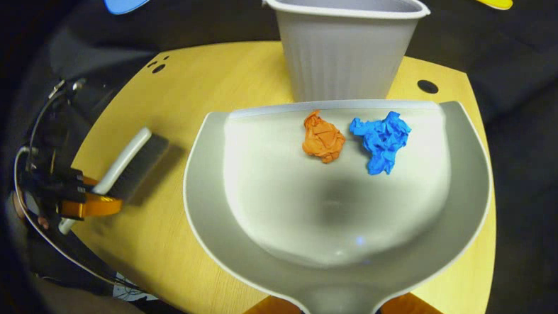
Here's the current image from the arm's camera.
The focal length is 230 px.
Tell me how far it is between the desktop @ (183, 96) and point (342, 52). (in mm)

Around 452 millimetres.

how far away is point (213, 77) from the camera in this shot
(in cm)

Around 55.8 centimetres.

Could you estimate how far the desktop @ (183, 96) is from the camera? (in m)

Around 0.545 metres.

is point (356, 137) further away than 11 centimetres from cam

Yes.

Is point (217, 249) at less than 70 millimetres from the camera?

No.

